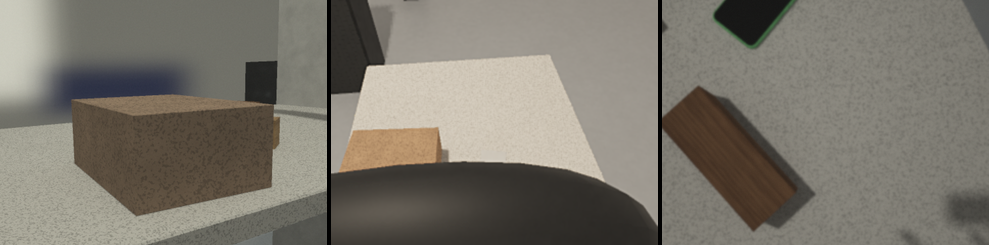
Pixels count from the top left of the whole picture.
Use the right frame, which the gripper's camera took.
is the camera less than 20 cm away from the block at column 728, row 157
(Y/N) N
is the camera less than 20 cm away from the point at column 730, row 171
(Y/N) N
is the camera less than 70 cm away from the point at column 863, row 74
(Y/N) Y
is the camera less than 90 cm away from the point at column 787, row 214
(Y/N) Y
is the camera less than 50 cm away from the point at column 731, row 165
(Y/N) Y
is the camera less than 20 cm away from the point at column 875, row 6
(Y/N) N
